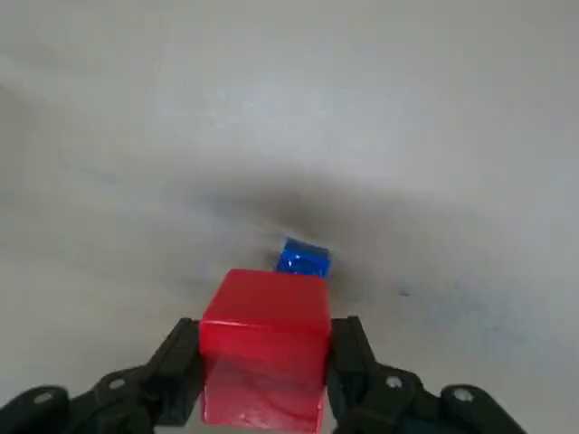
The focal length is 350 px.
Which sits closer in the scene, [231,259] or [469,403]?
[469,403]

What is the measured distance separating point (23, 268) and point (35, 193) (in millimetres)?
60

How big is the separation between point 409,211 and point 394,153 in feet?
0.138

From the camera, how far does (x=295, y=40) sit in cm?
23.3

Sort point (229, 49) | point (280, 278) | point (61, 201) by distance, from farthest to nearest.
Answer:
1. point (61, 201)
2. point (229, 49)
3. point (280, 278)

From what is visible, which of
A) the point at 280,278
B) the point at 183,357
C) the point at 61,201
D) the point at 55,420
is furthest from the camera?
the point at 61,201

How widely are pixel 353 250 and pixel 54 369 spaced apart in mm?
255

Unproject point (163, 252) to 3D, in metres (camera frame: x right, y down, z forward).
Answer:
(-0.096, 0.024, 0.259)

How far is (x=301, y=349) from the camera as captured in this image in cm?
11.8

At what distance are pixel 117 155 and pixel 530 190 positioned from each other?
29.3cm

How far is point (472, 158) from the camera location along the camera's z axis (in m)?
0.240

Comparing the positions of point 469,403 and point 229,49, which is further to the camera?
point 229,49

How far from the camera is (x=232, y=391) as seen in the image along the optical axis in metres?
0.124

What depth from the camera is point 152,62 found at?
0.239m

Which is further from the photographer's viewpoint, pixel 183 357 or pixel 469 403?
pixel 183 357

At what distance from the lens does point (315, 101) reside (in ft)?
0.783

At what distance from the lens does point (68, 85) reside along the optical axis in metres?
0.243

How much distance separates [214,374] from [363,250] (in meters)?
0.156

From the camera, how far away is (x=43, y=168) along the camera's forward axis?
25.3 cm

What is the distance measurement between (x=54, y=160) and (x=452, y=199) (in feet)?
0.941

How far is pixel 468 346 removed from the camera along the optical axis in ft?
0.859

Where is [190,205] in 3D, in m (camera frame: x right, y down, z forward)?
(-0.074, -0.011, 0.253)

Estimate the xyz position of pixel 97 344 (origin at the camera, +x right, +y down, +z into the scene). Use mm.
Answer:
(-154, 97, 273)
